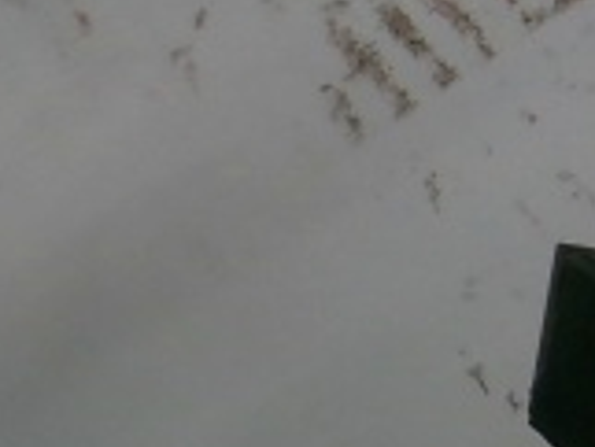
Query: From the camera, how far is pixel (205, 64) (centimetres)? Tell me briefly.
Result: The range from the camera to pixel (205, 64) is 17.8 centimetres.
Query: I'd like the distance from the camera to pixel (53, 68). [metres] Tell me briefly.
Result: Along the camera's viewing axis, pixel (53, 68) is 0.172 metres out.
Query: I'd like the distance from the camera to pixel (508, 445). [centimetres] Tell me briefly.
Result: Looking through the camera, pixel (508, 445) is about 19.7 centimetres away.
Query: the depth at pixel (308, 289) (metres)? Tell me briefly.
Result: Pixel (308, 289) has a depth from the camera of 0.186 metres.
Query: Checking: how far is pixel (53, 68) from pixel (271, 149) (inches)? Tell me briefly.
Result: Going straight from pixel (53, 68) to pixel (271, 149) covers 2.0 inches.
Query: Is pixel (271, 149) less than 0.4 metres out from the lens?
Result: yes
